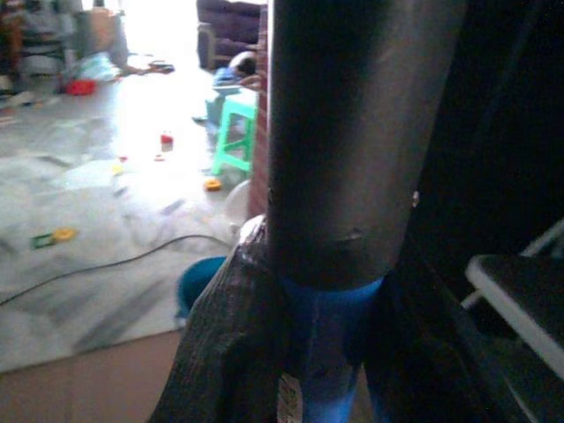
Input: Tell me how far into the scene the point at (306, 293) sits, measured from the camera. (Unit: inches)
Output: Around 2.6 inches.
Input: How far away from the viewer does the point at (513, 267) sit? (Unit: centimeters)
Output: It's about 86.4 centimeters away.
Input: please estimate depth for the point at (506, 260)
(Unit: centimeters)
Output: The camera is 88.2 centimeters from the point at (506, 260).
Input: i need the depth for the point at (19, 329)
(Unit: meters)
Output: The camera is 0.998 meters from the point at (19, 329).
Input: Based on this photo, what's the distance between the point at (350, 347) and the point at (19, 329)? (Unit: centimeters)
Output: Straight line: 122.7 centimeters.
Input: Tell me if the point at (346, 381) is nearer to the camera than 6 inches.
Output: yes
